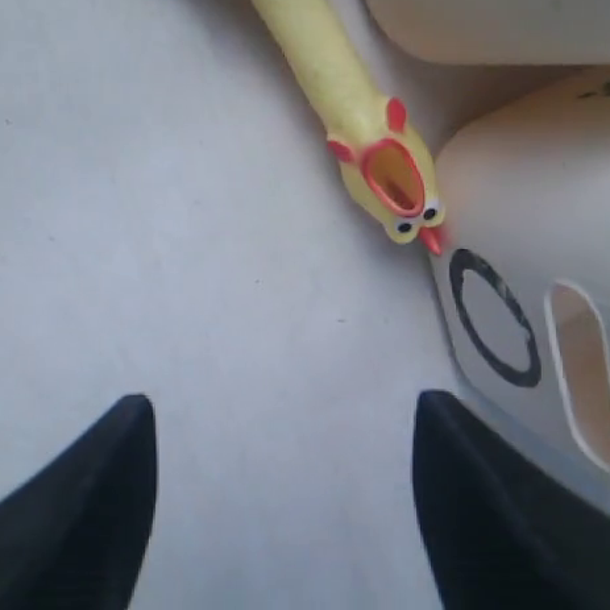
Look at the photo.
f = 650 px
Query: Say how the jaws should travel, in their own frame, to arrive at the rubber chicken @ <384, 158>. (in cm) Just the number. Count right and up and forward as positive.
Result: [+4.1, +2.2, +15.5]
